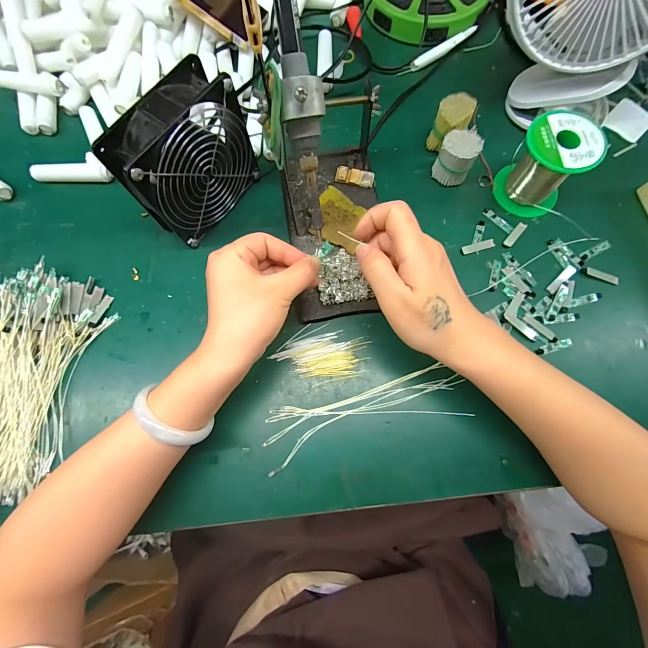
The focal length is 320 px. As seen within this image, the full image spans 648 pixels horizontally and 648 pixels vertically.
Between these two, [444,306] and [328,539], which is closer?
[444,306]

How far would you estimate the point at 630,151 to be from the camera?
0.364 metres

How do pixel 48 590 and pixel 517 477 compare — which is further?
pixel 517 477

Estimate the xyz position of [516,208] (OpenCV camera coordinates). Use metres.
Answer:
(0.213, -0.127, 0.350)

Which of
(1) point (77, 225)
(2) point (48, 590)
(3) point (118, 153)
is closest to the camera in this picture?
(2) point (48, 590)

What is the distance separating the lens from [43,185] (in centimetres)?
37.6

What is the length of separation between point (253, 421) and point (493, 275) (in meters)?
0.280

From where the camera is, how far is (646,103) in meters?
0.382

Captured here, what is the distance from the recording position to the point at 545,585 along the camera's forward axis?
0.712 m

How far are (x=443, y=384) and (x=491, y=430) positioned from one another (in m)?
0.057

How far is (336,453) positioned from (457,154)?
0.312m

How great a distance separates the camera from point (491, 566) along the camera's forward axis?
40.90 inches

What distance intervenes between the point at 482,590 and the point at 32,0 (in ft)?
2.950

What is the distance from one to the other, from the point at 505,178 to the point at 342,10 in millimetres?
319

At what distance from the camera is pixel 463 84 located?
397mm

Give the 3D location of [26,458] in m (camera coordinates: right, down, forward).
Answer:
(-0.268, 0.121, 0.286)

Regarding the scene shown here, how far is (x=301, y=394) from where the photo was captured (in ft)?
0.989

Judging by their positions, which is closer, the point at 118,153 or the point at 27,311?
the point at 118,153

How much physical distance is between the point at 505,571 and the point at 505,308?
1129mm

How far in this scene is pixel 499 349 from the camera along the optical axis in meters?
0.224

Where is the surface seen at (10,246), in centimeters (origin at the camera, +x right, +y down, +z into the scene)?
(-35.4, -8.7, 35.9)

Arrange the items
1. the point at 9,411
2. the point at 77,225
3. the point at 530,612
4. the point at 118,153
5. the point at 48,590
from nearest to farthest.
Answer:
1. the point at 48,590
2. the point at 118,153
3. the point at 9,411
4. the point at 77,225
5. the point at 530,612

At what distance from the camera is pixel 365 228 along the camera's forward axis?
0.803 ft
